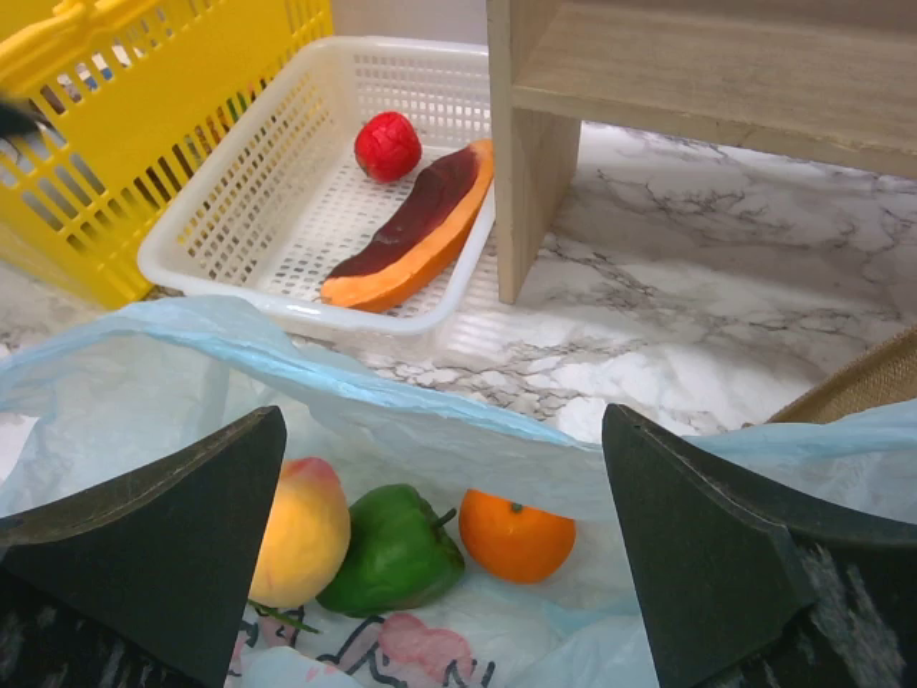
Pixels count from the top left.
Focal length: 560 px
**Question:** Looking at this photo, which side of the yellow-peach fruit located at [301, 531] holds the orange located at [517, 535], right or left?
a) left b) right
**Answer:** b) right

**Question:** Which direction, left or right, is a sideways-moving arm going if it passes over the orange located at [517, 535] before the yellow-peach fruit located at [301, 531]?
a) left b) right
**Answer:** a) left

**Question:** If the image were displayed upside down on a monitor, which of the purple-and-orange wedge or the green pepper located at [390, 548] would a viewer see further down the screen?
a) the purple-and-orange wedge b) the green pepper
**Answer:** a) the purple-and-orange wedge

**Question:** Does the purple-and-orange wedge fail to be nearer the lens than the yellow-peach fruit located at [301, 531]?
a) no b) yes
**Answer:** b) yes

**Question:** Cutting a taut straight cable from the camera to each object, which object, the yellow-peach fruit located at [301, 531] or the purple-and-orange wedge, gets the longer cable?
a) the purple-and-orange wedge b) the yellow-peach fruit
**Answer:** a) the purple-and-orange wedge

